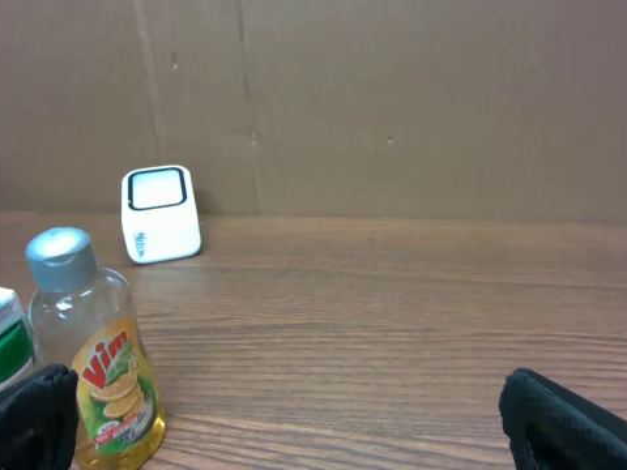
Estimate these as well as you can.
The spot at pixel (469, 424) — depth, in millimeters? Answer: 303 mm.
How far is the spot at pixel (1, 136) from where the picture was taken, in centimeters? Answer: 66.9 cm.
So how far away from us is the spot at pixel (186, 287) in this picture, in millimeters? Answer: 472 mm.
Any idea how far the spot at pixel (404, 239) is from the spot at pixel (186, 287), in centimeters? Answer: 28.3 cm.
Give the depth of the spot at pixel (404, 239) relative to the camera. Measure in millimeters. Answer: 563 mm.
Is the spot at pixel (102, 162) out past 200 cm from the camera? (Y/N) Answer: N.
